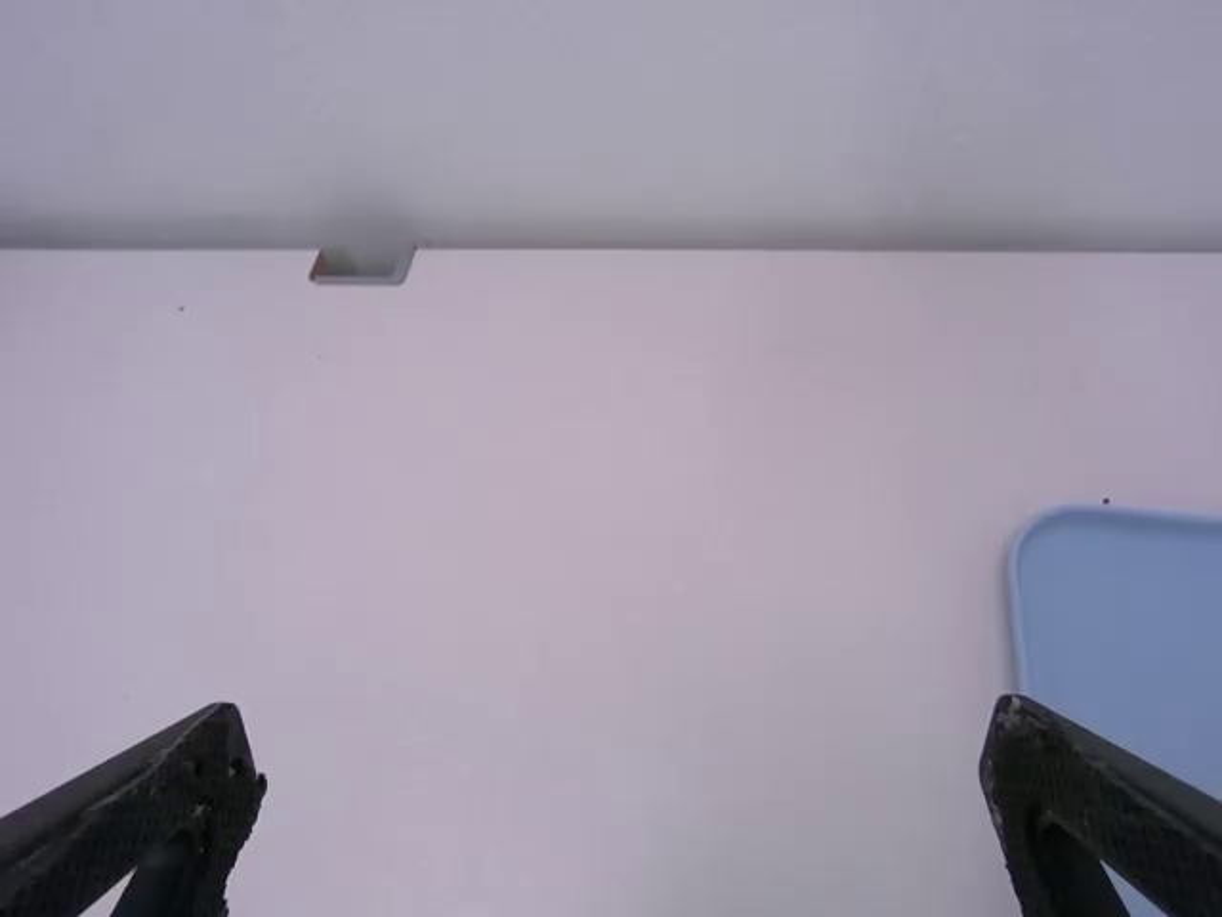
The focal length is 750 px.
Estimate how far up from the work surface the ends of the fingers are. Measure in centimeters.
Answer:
22.5
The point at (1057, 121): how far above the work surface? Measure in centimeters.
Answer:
6.9
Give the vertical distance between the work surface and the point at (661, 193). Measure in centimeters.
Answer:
2.5
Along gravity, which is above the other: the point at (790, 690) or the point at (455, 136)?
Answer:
point at (455, 136)
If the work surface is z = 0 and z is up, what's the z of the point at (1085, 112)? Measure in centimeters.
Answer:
7.4
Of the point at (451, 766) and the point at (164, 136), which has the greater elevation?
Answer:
point at (164, 136)
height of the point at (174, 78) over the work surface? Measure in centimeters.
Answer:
10.5
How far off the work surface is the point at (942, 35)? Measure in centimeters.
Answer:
11.5
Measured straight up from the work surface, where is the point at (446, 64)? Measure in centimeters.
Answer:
10.7
